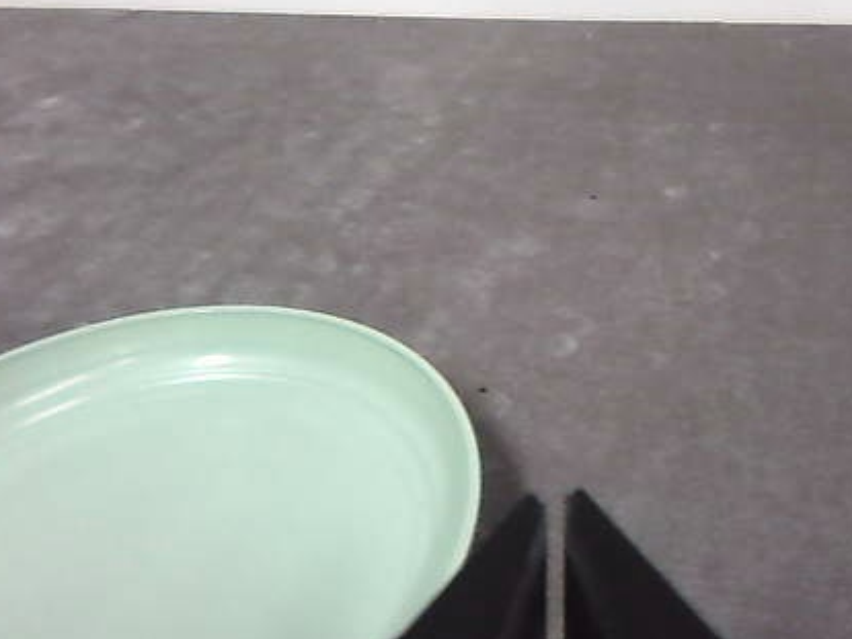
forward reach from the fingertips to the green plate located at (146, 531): 13.6 cm
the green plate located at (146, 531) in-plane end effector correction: left 12.4 cm, down 9.6 cm
